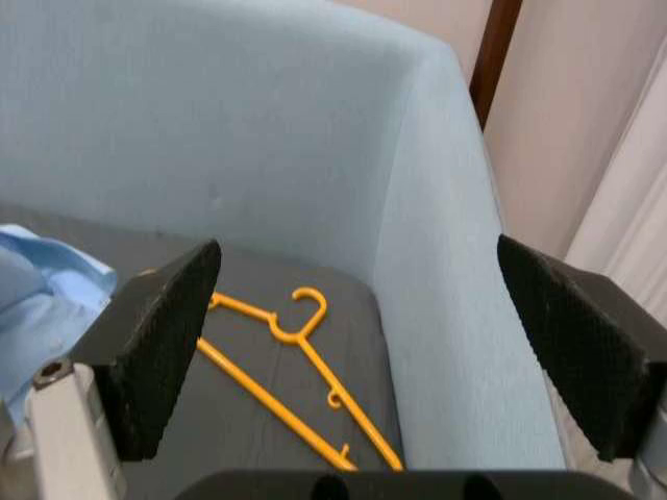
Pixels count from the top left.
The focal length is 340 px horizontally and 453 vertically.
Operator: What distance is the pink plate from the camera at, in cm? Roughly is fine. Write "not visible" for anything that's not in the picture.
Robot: not visible
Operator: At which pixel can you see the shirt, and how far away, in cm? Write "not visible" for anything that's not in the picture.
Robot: (42, 281), 39 centimetres
